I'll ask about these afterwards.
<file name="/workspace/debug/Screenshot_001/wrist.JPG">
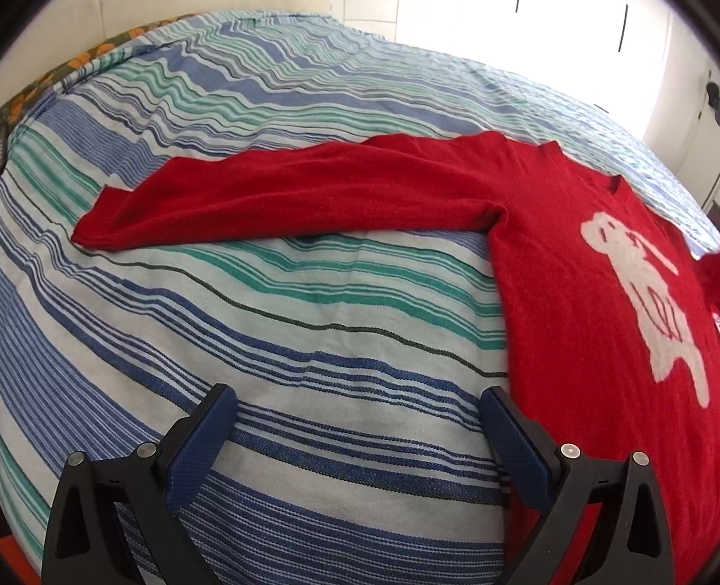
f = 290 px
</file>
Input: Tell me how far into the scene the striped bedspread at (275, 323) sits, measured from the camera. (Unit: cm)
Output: 12.7
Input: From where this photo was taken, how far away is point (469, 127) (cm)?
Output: 29.2
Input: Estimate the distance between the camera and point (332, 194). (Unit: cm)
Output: 17.3
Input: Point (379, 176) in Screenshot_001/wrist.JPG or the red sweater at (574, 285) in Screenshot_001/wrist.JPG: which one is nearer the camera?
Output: red sweater at (574, 285) in Screenshot_001/wrist.JPG
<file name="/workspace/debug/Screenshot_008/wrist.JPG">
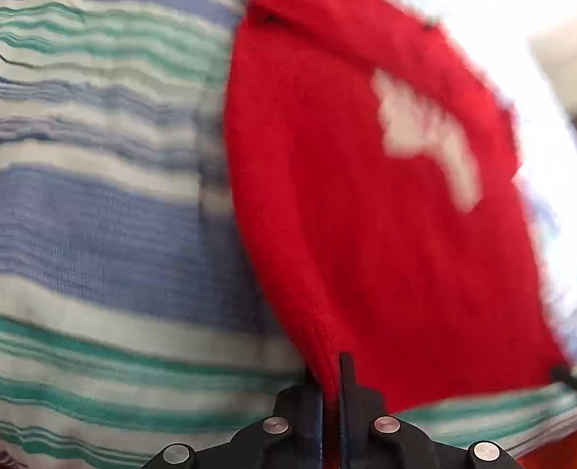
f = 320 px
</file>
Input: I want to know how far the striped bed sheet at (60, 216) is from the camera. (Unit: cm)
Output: 12.3
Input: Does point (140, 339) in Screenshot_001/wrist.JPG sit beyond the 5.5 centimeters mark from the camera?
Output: yes
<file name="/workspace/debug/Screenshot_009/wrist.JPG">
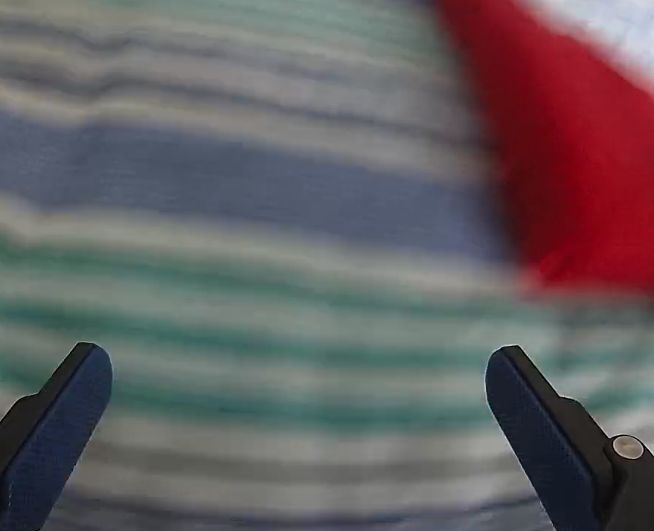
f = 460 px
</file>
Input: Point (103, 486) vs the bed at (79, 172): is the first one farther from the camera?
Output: no
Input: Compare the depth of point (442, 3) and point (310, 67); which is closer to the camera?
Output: point (310, 67)
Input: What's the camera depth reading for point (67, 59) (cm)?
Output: 16.2
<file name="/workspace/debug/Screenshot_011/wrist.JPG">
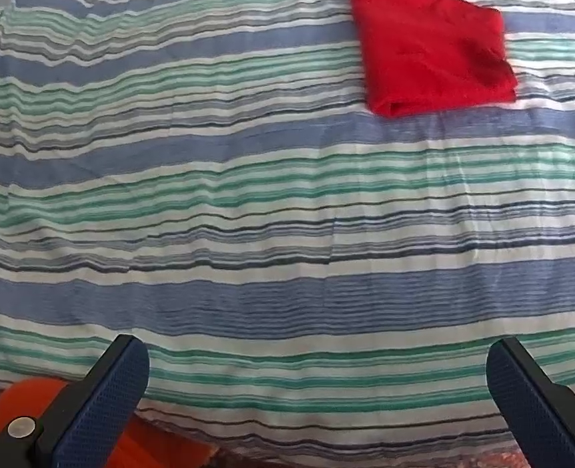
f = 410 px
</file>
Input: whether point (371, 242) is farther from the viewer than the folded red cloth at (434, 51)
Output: no
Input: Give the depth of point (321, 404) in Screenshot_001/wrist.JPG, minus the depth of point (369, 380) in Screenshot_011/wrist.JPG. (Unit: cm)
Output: -18.0
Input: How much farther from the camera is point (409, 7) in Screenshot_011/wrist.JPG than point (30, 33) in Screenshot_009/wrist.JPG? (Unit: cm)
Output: 33.0
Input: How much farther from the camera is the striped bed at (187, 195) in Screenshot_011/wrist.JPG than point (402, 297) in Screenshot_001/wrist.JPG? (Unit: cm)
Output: 28.0
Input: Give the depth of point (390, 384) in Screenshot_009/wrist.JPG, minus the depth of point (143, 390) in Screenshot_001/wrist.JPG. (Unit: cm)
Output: 4.0
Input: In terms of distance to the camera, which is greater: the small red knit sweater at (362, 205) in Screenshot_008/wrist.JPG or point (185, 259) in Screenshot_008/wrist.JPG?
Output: small red knit sweater at (362, 205) in Screenshot_008/wrist.JPG
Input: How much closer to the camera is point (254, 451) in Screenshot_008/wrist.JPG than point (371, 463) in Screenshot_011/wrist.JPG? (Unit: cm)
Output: 20.4
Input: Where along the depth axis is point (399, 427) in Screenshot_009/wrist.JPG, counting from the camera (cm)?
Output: 13.3
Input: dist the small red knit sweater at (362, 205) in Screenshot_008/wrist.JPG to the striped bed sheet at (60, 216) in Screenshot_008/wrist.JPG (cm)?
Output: 16.3
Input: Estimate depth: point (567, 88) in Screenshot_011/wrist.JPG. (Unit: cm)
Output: 38.6
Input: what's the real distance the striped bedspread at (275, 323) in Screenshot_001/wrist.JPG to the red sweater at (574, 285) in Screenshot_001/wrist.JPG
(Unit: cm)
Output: 17.1
